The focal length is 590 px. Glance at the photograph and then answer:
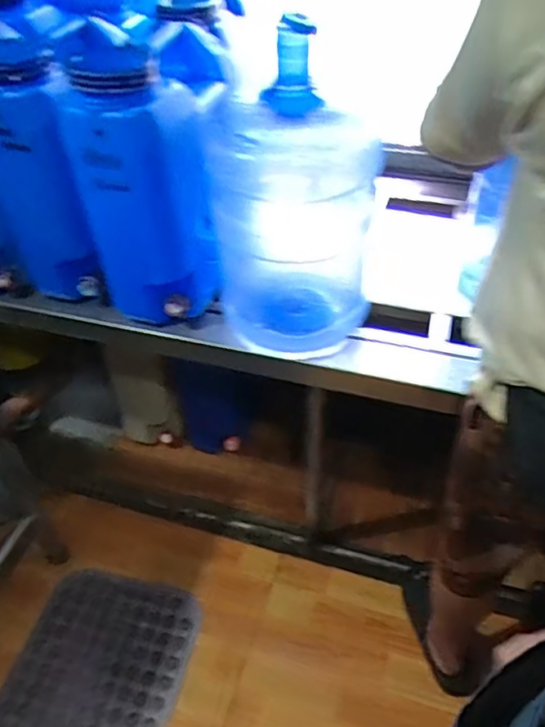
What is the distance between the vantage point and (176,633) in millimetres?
1275

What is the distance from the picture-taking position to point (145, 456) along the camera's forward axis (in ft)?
5.291

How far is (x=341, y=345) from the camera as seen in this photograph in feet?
3.291

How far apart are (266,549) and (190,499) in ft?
0.806

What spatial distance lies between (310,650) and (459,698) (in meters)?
0.307

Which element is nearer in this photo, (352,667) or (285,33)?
(285,33)

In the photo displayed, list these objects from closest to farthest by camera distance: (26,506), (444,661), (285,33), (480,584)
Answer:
(285,33) < (480,584) < (444,661) < (26,506)

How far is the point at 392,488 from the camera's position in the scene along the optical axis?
1434 mm

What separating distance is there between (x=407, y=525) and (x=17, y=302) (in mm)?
1019

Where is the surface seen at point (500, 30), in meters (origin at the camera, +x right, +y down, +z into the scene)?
(0.161, -0.235, 0.410)

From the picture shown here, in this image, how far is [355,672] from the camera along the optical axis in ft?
3.940

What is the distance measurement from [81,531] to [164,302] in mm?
706

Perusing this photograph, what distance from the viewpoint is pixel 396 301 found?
1.560m

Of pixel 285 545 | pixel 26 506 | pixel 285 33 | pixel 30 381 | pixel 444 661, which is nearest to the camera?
pixel 285 33

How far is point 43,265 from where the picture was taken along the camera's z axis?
3.489ft

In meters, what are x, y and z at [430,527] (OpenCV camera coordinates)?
(0.382, 0.396, 1.432)

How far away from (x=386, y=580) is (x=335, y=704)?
284 mm

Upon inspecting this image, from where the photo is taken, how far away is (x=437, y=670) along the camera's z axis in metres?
1.176

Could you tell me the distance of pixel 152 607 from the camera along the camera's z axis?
131.6 cm

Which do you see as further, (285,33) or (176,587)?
(176,587)

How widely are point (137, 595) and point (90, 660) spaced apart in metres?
0.153

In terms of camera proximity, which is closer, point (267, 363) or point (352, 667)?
point (267, 363)

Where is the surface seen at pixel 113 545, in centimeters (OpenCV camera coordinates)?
(-37.9, 43.4, 142.6)
